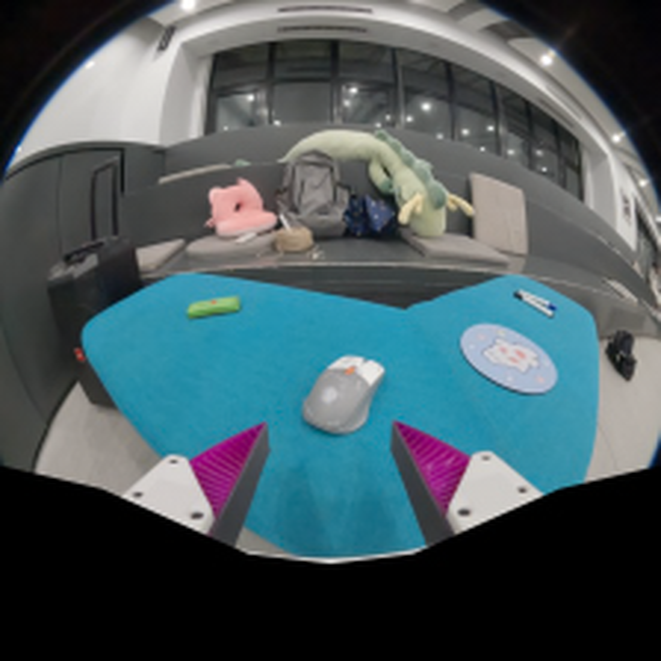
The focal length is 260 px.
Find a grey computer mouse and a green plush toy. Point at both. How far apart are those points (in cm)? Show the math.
Grey computer mouse: at (340, 399), depth: about 25.6 cm
Green plush toy: at (396, 169), depth: about 102.8 cm
Gap across the image: about 88.4 cm
Depth gap = 102.8 - 25.6 = 77.2 cm
Straight-line distance = sqrt(gap across the image^2 + depth gap^2) = sqrt(88.4^2 + 77.2^2) = 117.4 cm
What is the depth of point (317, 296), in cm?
57.4
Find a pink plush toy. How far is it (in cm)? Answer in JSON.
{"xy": [237, 210], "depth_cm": 112.2}
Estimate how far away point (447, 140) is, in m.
1.42
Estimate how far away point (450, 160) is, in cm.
150.3
